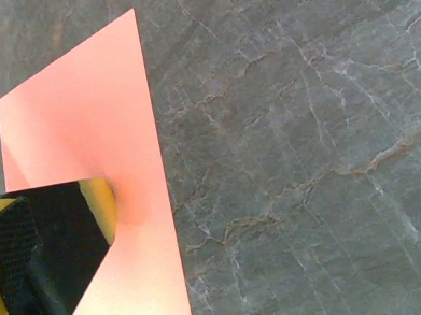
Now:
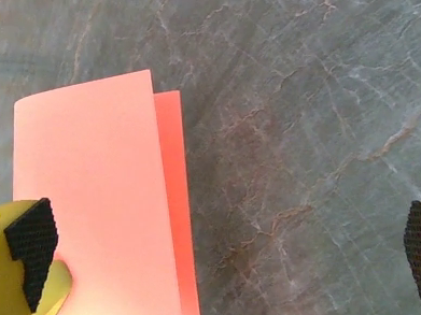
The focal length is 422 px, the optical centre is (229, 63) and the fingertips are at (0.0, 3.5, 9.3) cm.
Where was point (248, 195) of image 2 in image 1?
[197, 194]
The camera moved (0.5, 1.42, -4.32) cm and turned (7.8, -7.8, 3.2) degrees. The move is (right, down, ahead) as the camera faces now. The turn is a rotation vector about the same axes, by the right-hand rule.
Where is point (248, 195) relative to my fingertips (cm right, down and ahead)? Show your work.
Match in image 1: (197, 194)
Lens distortion: small
Corrected for the turn = (197, 194) rotated by (-7.8, 7.8, -3.2) degrees = (264, 260)
Disparity in y = 260 - 195 = 65 px
Pixels from centre = 260 - 63 = 197 px
Depth = (focal length * move down - pixels from centre * move ahead) / disparity = (422 * 1.42 - 197 * (-4.32)) / 65 = (599.24 - (-851.04)) / 65 = 1450.28 / 65 = 22.3 cm
Right of the camera = (x - centre x) * depth / focal length = (248 - 229) * 22.3 / 422 = 1.0 cm
Down from the camera = (y - centre y) * depth / focal length = (195 - 63) * 22.3 / 422 = 7.0 cm
Offset = (right, down, depth) - fingertips = (1.0, 7.0, 22.3) - (0.0, 3.5, 9.3) = (1.0, 3.5, 13.0) cm
Would closing now pinch that exact spot? no
